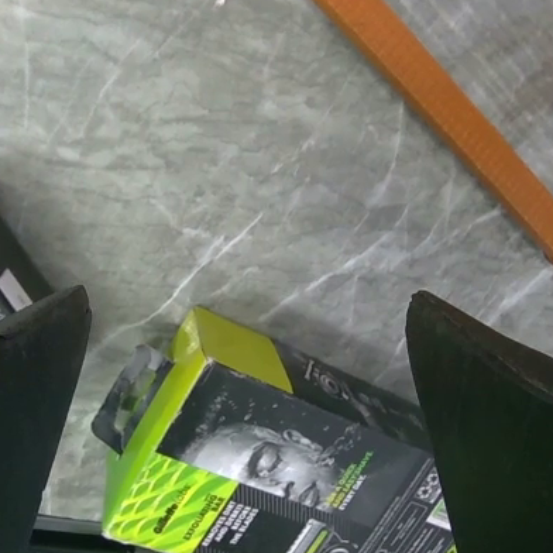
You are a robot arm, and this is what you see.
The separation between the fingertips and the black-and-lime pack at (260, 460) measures 5.1 in.
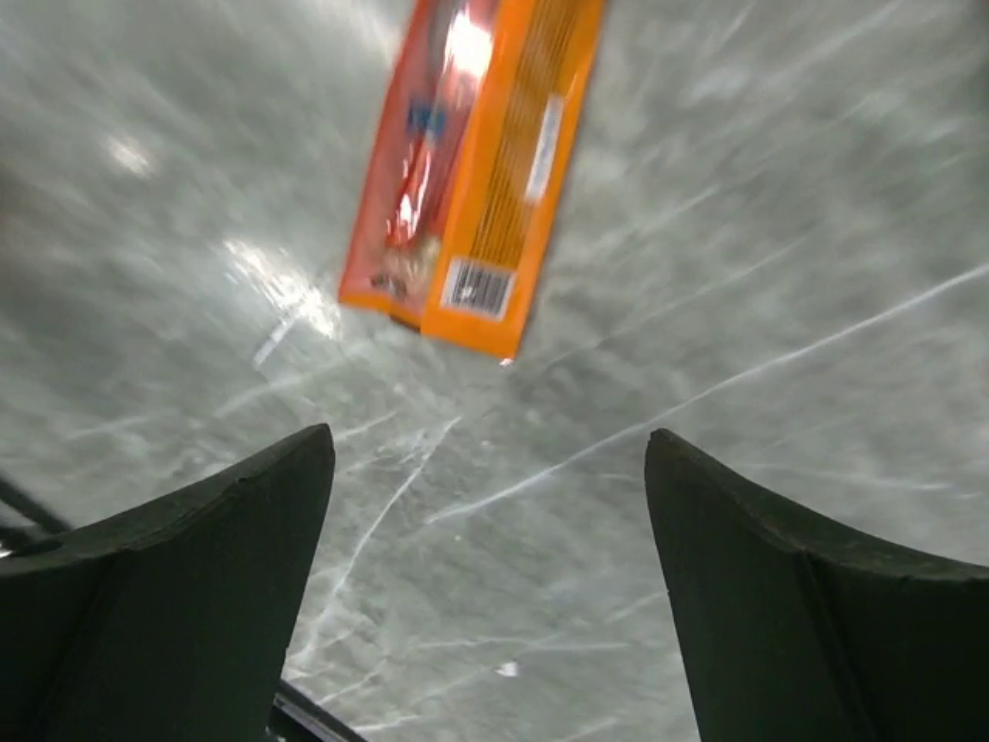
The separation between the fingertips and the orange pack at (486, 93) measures 4.9 in.
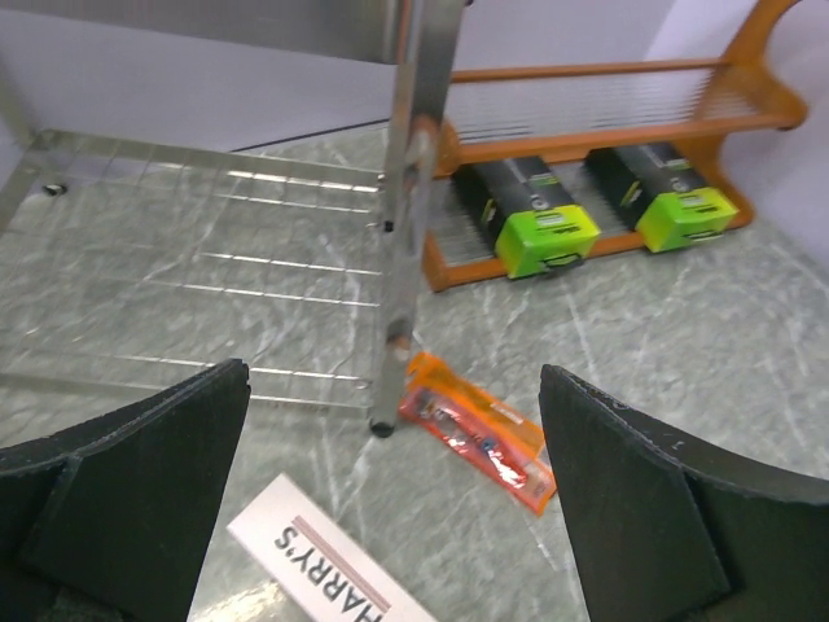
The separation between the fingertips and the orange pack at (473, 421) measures 13.2 in.
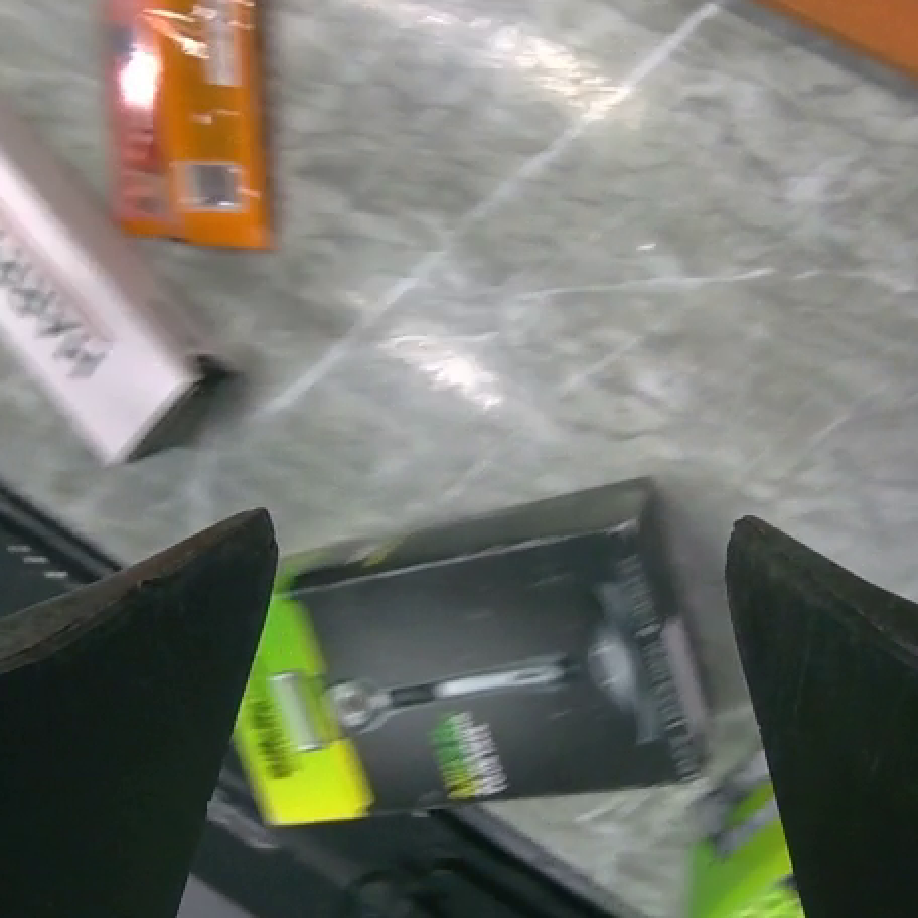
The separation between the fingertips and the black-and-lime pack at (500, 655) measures 5.6 in.
